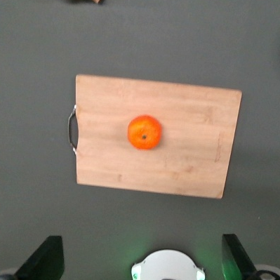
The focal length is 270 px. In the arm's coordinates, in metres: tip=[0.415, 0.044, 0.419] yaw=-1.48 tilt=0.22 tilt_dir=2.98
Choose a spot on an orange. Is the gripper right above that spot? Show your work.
Orange: pixel (144, 132)
Where the gripper would land: (166, 120)
Gap right in the image ≈ -0.040 m
Gap up in the image ≈ -0.012 m
Image right, in the arm's axes = (cos(yaw), sin(yaw)) = (cos(-1.48), sin(-1.48)) = (0.091, -0.996)
Image up, in the arm's axes = (-sin(yaw), cos(yaw)) = (0.996, 0.091)
Move = gap right × image right + gap up × image up = -0.040 × (0.091, -0.996) + (-0.012) × (0.996, 0.091) = (-0.016, 0.039) m
Goal = tip + move = (0.415, 0.044) + (-0.016, 0.039) = (0.399, 0.083) m
Length of the move = √((-0.016)² + 0.039²) = 0.042 m
Lined up (within 0.02 m)? 0.042 ≥ 0.02, so no
